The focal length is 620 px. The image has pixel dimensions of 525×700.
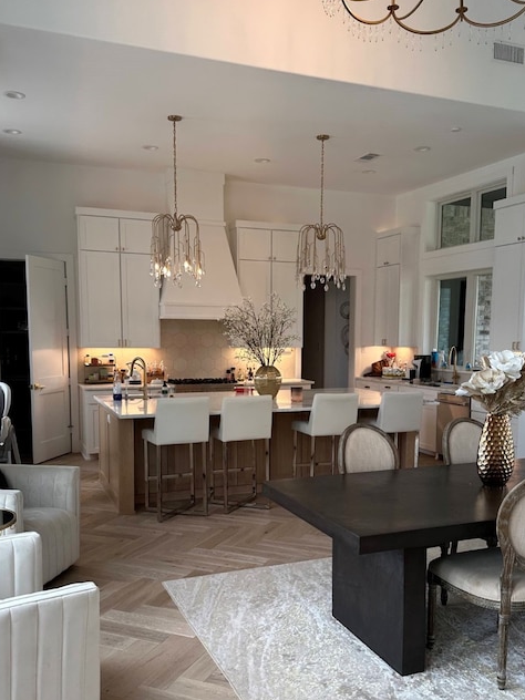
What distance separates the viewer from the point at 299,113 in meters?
5.46

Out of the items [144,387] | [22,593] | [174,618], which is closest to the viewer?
[22,593]

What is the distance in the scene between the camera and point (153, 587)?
349cm

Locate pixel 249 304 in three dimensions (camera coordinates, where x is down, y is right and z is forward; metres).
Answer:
(-0.56, -0.16, 7.71)

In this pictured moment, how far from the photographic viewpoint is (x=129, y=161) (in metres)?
7.25

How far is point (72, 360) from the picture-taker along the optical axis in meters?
7.37

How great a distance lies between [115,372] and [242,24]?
4.22m

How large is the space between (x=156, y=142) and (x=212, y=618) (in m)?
4.87

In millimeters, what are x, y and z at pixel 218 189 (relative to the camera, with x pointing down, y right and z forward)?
(-1938, -531, 7730)

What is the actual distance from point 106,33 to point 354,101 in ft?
6.55

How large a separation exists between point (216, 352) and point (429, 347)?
2.79 metres

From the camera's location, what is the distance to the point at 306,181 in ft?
26.4

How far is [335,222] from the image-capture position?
8648 mm

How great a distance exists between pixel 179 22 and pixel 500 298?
417cm

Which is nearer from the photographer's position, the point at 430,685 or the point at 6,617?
the point at 6,617

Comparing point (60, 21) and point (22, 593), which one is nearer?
point (22, 593)

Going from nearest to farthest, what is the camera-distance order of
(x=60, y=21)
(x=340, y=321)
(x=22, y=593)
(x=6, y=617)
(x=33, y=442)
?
(x=6, y=617), (x=22, y=593), (x=60, y=21), (x=33, y=442), (x=340, y=321)

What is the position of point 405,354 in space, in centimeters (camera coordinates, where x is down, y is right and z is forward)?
(8, 199, 854)

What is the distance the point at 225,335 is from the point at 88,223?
6.91 ft

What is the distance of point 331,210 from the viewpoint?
864 centimetres

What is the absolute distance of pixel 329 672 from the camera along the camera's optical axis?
8.50 ft

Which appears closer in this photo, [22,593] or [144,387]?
[22,593]

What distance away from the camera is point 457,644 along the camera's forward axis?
2831mm
